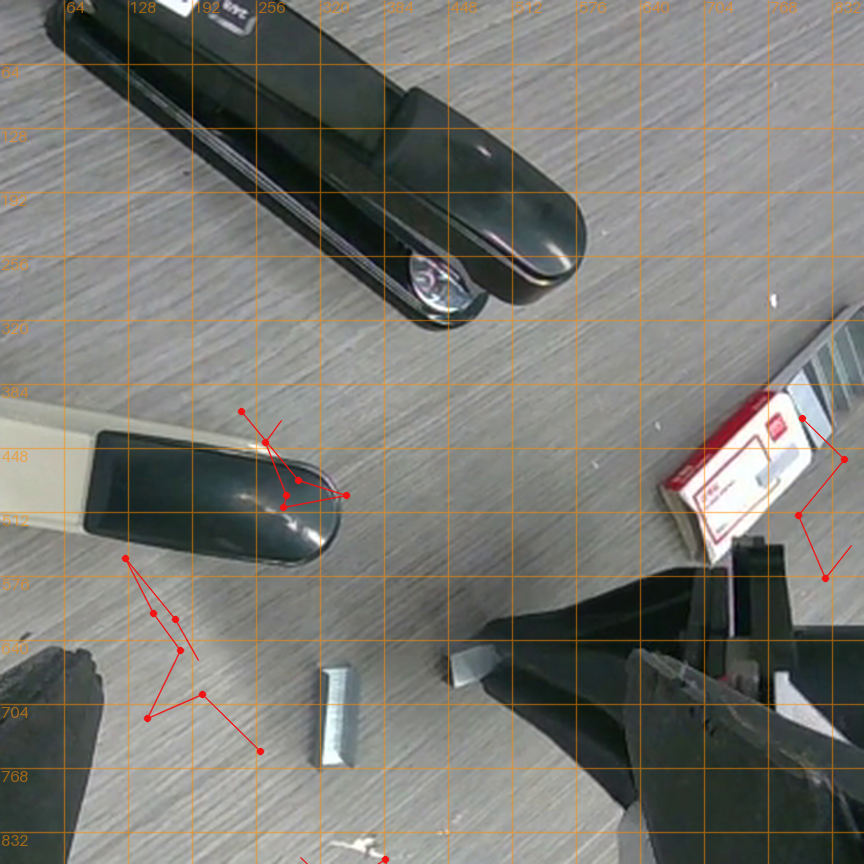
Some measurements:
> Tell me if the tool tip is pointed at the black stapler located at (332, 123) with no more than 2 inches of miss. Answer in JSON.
{"answer": true}
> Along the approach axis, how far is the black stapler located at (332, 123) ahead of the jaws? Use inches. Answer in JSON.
{"answer_in": 5.7}
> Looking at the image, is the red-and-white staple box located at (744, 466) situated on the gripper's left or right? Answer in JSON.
{"answer": "right"}
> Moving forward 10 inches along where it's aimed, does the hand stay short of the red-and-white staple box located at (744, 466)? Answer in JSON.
{"answer": false}
